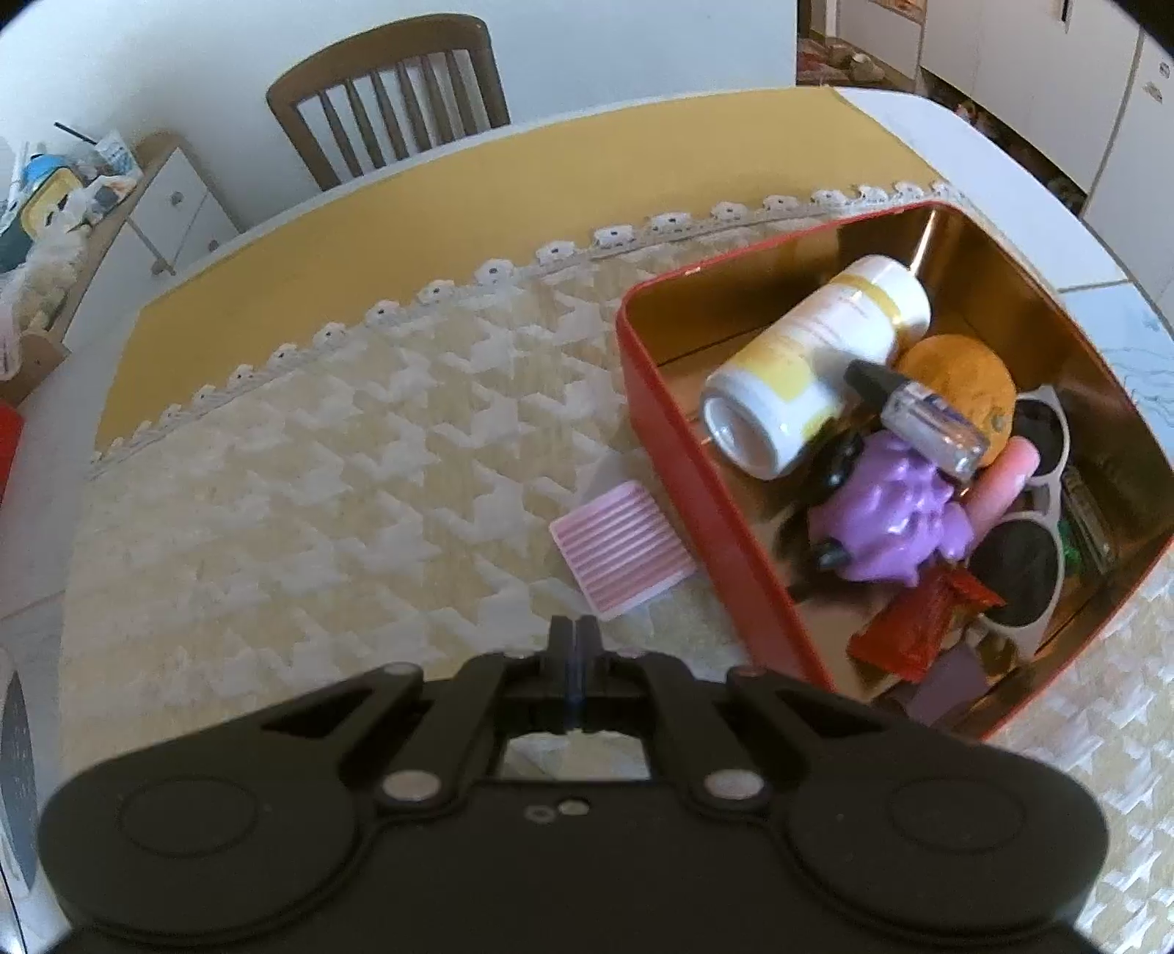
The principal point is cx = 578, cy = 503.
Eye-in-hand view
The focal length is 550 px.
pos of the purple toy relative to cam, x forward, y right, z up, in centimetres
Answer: [14.3, 9.5, -0.4]
